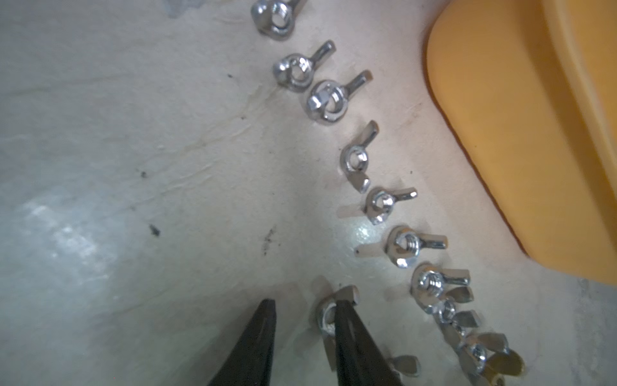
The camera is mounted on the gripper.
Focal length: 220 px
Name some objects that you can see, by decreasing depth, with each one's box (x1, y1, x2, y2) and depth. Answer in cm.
1. silver metal wing nut: [305, 70, 373, 125]; 11.5 cm
2. silver metal wing nut: [273, 40, 336, 92]; 11.0 cm
3. silver metal wing nut: [251, 0, 306, 41]; 10.8 cm

